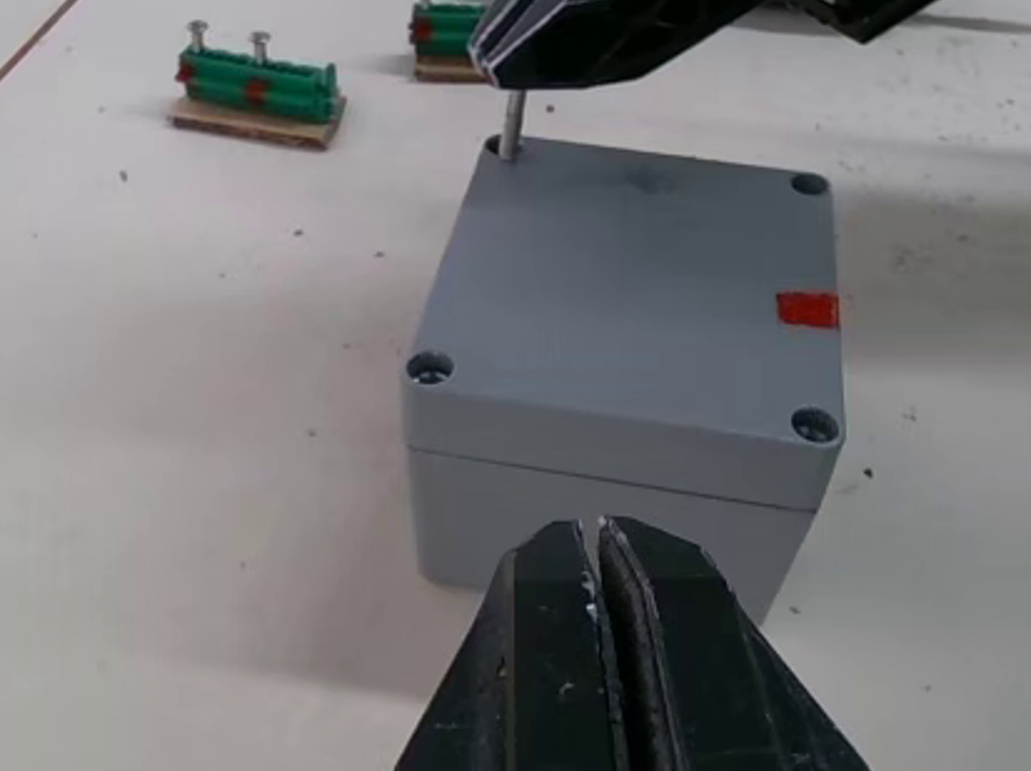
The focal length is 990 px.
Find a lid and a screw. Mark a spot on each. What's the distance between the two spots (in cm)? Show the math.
Lid: pixel (660, 273), depth ~ 16.9 cm
Screw: pixel (515, 118), depth ~ 18.2 cm
Offset in the image plane ~ 4.0 cm
Depth offset = 18.2 - 16.9 = 1.3 cm
Distance = sqrt(offset in the image plane**2 + depth offset**2) = sqrt(4.0**2 + 1.3**2) = 4.2 cm
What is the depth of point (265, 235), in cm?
26.0
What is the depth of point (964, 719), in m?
0.181
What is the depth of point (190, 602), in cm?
19.1
